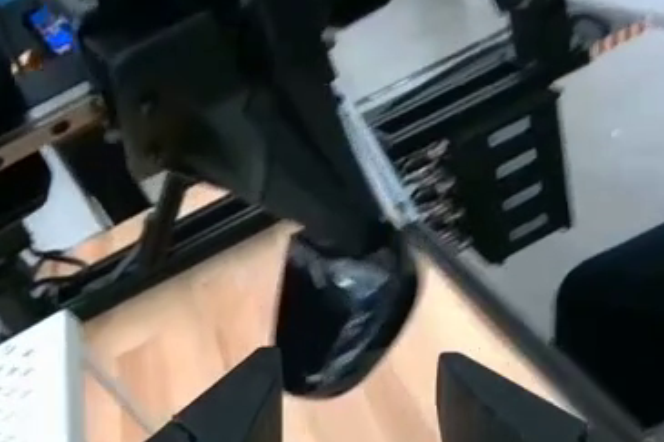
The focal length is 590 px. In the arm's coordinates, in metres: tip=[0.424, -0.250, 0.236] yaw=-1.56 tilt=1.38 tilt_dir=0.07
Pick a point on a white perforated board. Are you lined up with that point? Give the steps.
White perforated board: at (4, 431)
Spot straight below the gripper: below the image
Offset right in the image ~ -0.167 m
Offset up in the image ~ 0.092 m
Image right, in the arm's axes = (cos(yaw), sin(yaw)) = (cos(-1.56), sin(-1.56)) = (0.011, -1.000)
Image up, in the arm's axes = (-sin(yaw), cos(yaw)) = (1.000, 0.011)
Move = offset right * image right + offset up * image up = -0.167 * (0.011, -1.000) + 0.092 * (1.000, 0.011) = (0.090, 0.168) m
Goal = tip + move = (0.424, -0.250) + (0.090, 0.168) = (0.514, -0.082) m
Length of the move = sqrt(0.090**2 + 0.168**2) = 0.191 m
Lined up (within 0.02 m)? 0.191 >= 0.02, so no
